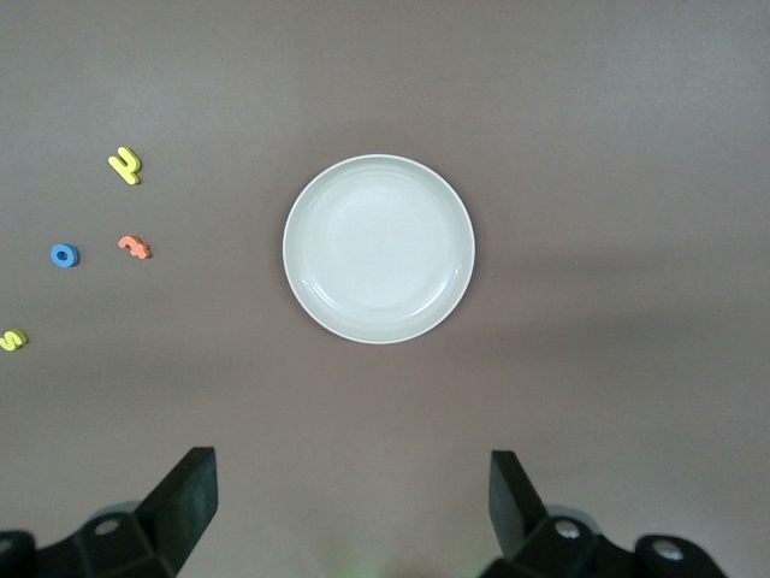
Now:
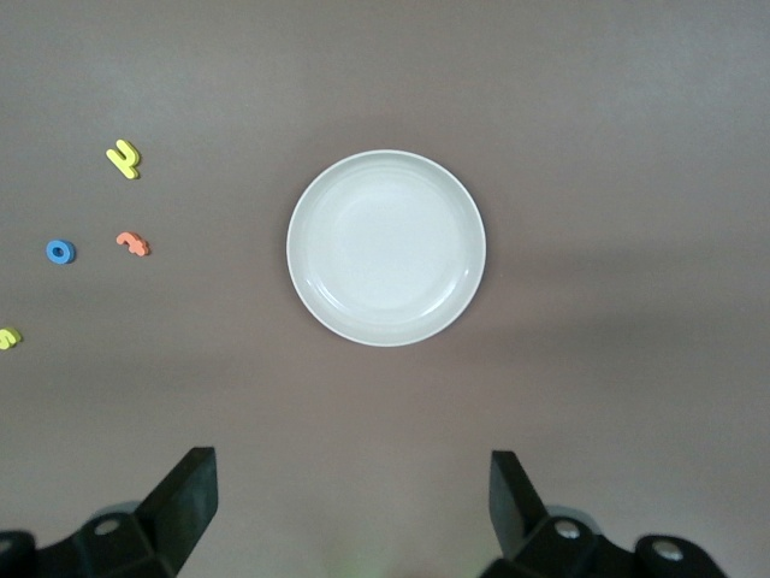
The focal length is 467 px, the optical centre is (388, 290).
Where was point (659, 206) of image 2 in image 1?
[642, 206]
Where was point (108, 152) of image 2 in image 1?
[110, 159]
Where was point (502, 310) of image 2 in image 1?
[492, 307]
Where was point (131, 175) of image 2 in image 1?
[133, 181]
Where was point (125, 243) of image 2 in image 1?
[127, 247]
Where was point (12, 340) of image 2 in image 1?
[18, 341]
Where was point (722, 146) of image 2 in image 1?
[701, 147]
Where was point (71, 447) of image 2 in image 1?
[75, 445]
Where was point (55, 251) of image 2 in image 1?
[60, 254]
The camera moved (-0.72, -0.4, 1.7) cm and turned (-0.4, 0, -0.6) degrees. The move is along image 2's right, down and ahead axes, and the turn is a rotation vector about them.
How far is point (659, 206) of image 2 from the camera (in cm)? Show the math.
Same point in image 1: (642, 206)
Lens distortion: small
With the camera's turn undone = (642, 206) rotated by (0.4, 0, 0.6) degrees = (643, 205)
Shift in x = 643 - 659 = -16 px
Pixels from centre = 643 - 388 = 255 px
Depth = (focal length * move right - pixels from centre * move ahead) / shift = (467 * (-0.72) - 255 * 1.7) / (-16) = (-336.24 - 433.5) / (-16) = -769.74 / (-16) = 48.1 cm
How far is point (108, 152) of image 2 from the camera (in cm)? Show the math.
Same point in image 1: (110, 159)
Lens distortion: small
With the camera's turn undone = (110, 159) rotated by (0.4, 0, 0.6) degrees = (111, 153)
Shift in x = 111 - 108 = 3 px, too small to triangulate
Estimated depth ~ 45.9 cm
